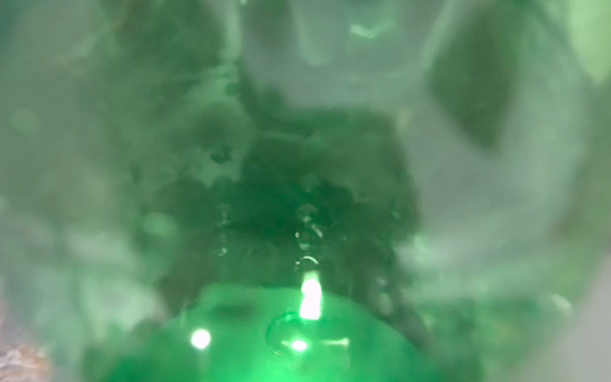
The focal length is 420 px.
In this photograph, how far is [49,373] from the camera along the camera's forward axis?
0.104 meters

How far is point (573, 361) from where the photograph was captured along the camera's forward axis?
99 millimetres

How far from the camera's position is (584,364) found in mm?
99

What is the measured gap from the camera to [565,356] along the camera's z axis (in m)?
0.098

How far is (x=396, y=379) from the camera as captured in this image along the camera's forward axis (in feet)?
0.241

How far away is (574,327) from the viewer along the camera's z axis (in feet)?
0.311
